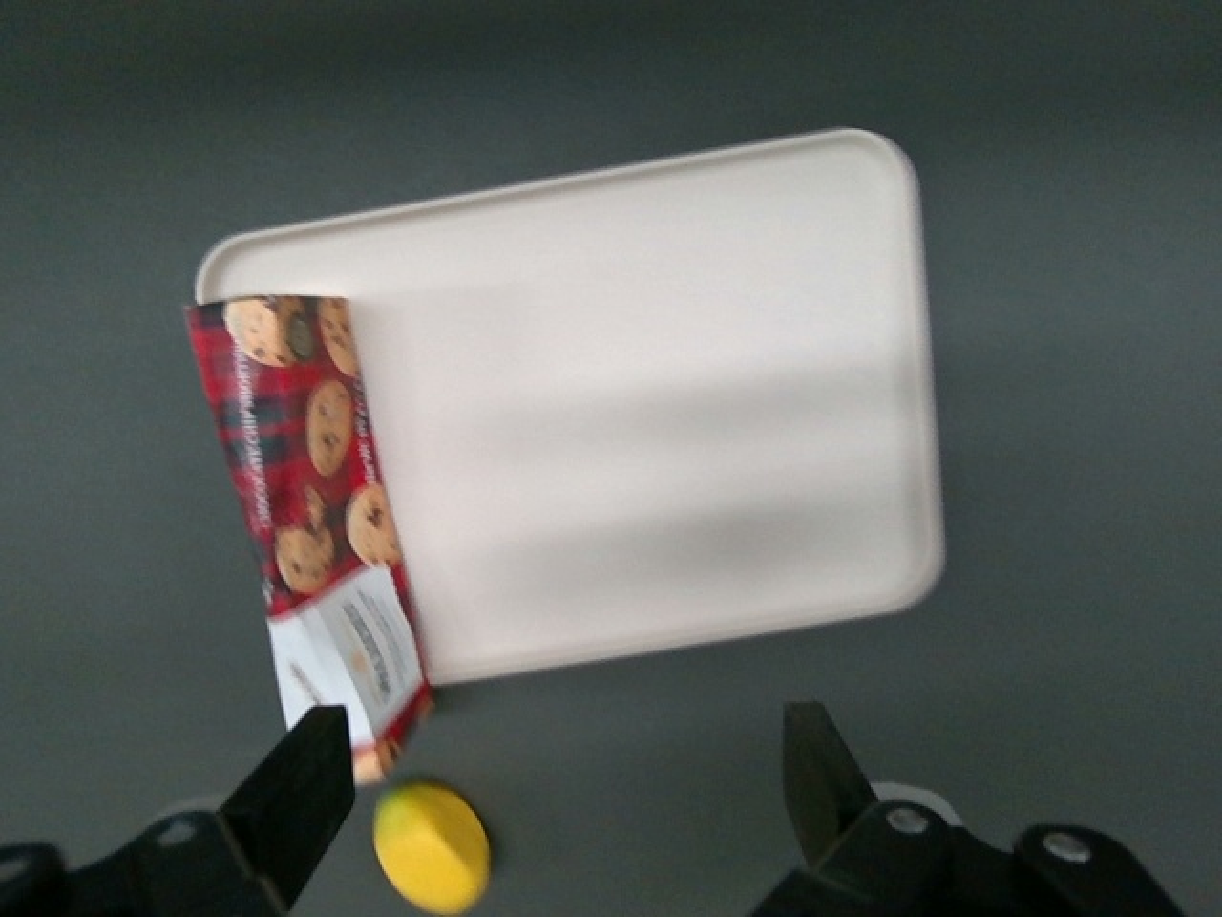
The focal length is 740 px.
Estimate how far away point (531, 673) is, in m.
0.449
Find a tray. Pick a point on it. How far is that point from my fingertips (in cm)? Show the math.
Where the fingertips would meet: pixel (561, 706), depth ~ 16.3 cm
Tray: pixel (652, 377), depth ~ 41.0 cm
Ahead = object depth - fingertip depth = 41.0 - 16.3 = 24.7 cm
Right of the fingertips ~ 3.2 cm
Down from the fingertips ~ -10.3 cm
Straight-line distance = sqrt(ahead**2 + right**2 + down**2) = sqrt(24.7**2 + 3.2**2 + (-10.3)**2) = 27.0 cm
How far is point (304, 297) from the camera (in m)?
0.360
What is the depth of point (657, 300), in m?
0.401
